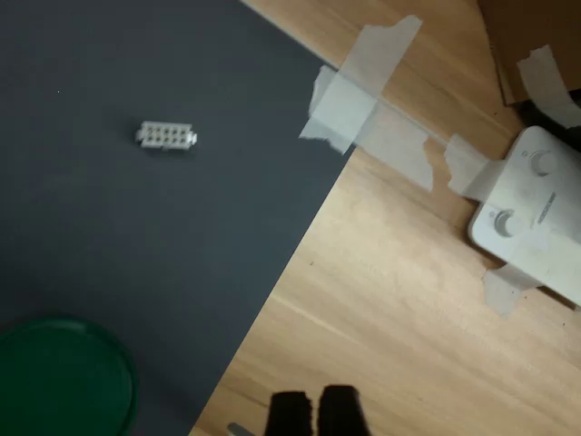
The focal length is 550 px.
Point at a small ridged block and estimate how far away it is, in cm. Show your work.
Position in the image: (168, 136)
Endpoints: (135, 134), (196, 138)
Apparent span = √((196 − 135)² + (138 − 134)²) = 61 px
Real span ≈ 3.1 cm
Distance from the camera = focal length × real span ÷ apparent span = 550 × 3.1 ÷ 61 = 28.0 cm
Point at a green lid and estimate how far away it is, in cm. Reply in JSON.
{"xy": [59, 376], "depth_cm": 30.4}
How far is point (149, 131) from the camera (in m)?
0.286
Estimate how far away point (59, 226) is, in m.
0.302
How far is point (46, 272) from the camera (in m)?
0.301
